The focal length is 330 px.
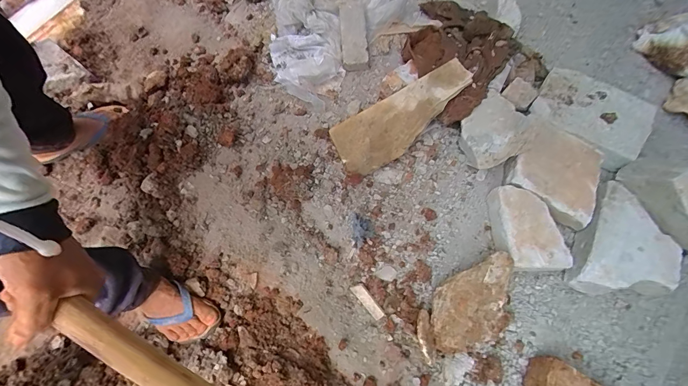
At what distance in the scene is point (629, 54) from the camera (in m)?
1.028

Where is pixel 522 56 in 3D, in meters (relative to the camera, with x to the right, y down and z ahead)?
(0.522, -0.400, 0.977)

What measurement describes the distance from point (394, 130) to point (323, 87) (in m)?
0.263

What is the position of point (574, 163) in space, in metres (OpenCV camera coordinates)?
(0.556, -0.071, 0.807)

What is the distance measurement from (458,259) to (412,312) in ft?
0.560

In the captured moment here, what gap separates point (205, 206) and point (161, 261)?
0.162m

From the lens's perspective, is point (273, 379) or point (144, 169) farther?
point (144, 169)

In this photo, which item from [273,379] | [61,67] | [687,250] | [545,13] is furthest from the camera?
[545,13]

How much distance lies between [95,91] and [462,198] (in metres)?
1.021

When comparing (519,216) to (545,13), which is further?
(545,13)

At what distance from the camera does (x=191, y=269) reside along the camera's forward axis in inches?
31.28

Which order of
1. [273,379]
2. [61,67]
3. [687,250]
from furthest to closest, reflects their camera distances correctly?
[61,67]
[687,250]
[273,379]

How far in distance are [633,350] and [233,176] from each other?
3.350 ft

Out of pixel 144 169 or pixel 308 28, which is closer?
pixel 144 169

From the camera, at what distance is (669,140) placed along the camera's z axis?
934mm

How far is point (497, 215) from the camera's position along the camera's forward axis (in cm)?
79.7

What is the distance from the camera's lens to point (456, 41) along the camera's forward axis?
91.6cm

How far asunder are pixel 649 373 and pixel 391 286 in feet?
1.830

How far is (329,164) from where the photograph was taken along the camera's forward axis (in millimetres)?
890

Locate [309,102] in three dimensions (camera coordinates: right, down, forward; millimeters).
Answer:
(-97, -255, 946)

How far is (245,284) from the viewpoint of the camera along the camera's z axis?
0.775m

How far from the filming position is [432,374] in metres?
0.716

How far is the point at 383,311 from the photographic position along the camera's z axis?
744 mm
